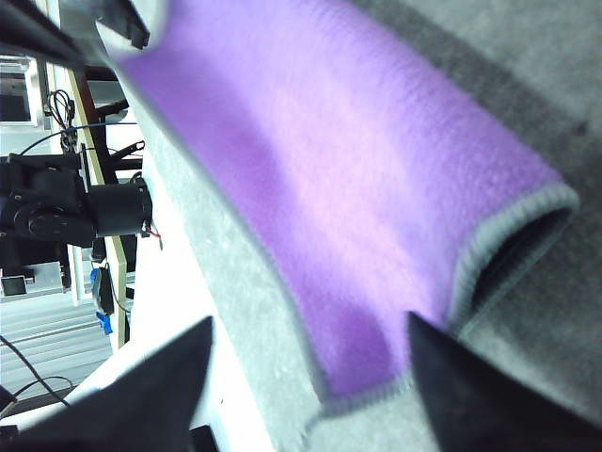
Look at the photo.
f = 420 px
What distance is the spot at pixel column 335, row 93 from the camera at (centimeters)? The camera is 15.5 centimeters from the spot at pixel column 335, row 93.
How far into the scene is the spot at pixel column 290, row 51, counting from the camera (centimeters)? Looks like 17.6 centimeters.
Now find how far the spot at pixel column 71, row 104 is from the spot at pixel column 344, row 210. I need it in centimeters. Roughly 131.9 centimeters in a straight line.
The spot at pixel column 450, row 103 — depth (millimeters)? Roughly 119 millimeters.
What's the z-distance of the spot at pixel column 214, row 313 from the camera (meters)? Close to 0.345 meters.
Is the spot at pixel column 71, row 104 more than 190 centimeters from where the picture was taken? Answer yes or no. No
